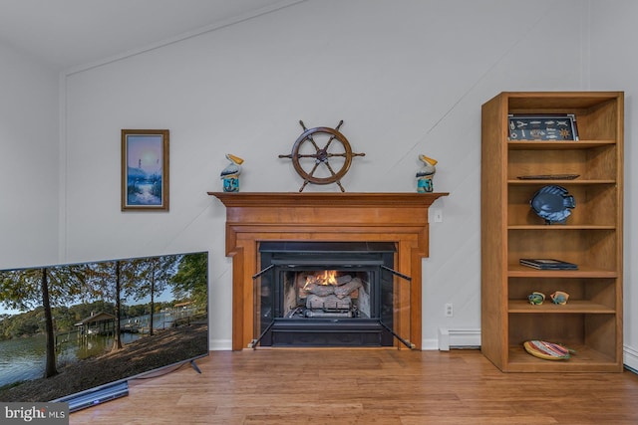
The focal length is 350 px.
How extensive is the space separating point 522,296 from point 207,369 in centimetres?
241

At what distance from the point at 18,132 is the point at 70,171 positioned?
1.39ft

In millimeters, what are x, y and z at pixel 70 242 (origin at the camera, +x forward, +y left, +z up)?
(2717, 1954, -235)

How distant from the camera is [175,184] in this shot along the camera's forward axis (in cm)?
272

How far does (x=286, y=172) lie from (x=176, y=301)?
3.98 feet

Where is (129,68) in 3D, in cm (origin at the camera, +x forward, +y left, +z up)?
(270, 148, 113)

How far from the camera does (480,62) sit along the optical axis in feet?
8.89

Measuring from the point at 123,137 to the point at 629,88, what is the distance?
369 cm

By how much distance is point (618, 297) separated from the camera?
234 centimetres

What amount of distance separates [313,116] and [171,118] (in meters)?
1.11

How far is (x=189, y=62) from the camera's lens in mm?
2705

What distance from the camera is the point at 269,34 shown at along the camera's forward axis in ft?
8.89

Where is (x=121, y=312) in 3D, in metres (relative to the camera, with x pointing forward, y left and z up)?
(2.01, 1.15, -0.58)

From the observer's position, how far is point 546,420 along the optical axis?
1812mm

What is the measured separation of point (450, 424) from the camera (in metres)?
1.77

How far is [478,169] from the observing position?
271 cm

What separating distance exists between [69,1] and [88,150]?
1057 millimetres

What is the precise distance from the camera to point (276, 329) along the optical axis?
8.97ft
